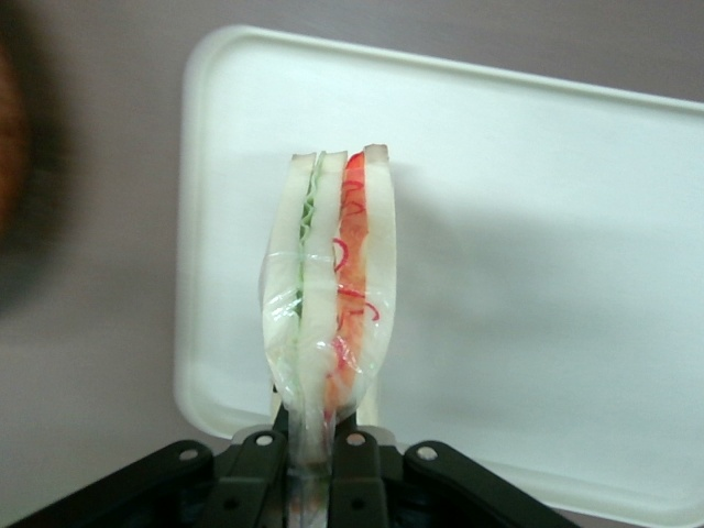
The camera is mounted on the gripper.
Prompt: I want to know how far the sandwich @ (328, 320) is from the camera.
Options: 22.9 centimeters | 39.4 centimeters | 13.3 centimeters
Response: 13.3 centimeters

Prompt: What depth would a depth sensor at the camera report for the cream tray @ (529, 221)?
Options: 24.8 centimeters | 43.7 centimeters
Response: 24.8 centimeters

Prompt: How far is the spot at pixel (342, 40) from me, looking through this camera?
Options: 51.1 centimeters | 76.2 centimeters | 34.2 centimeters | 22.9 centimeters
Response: 22.9 centimeters

